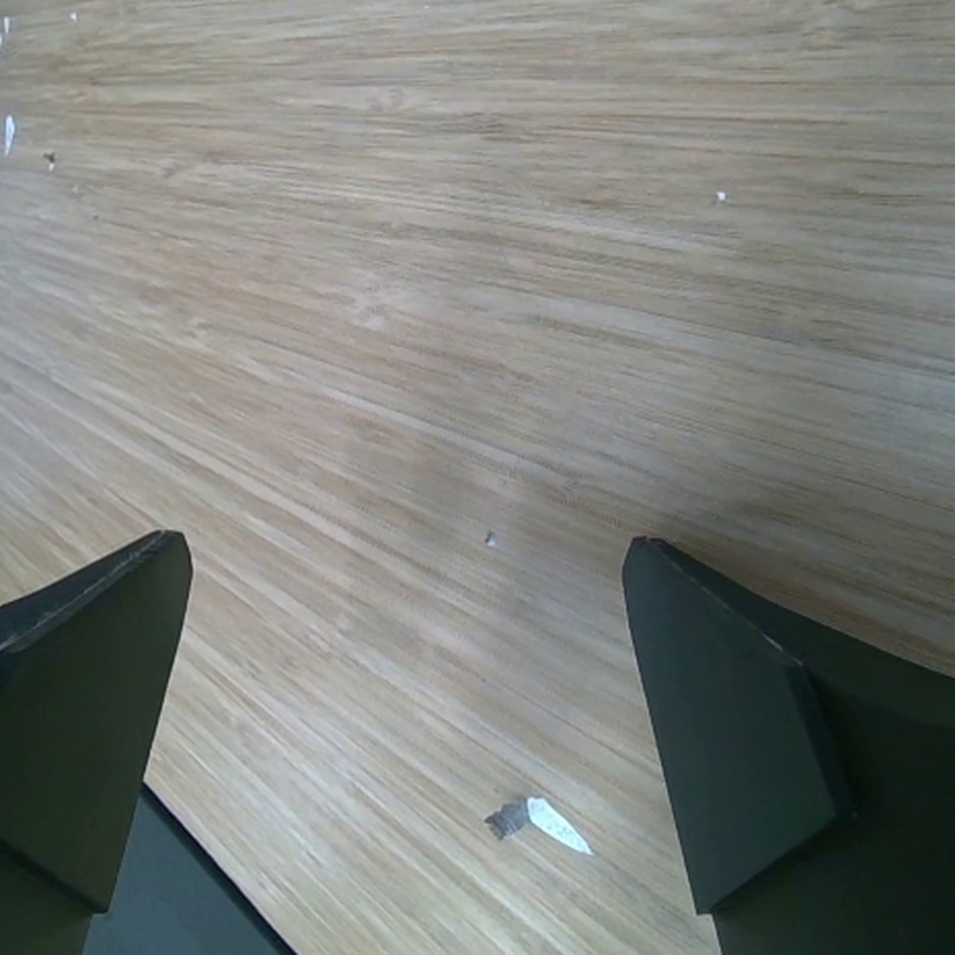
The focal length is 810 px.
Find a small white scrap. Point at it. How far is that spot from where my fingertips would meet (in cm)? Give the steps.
Where the fingertips would meet: pixel (400, 558), depth ≈ 14.9 cm
Small white scrap: pixel (547, 820), depth ≈ 17.1 cm
Forward = object depth - fingertip depth = 17.1 - 14.9 = 2.2 cm
Right of the fingertips ≈ 3.1 cm
Down from the fingertips ≈ 5.9 cm
Total distance = √(forward² + right² + down²) = √(2.2² + 3.1² + 5.9²) = 7.0 cm
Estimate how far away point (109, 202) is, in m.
0.29
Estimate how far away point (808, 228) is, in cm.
12.9
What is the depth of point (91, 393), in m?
0.30
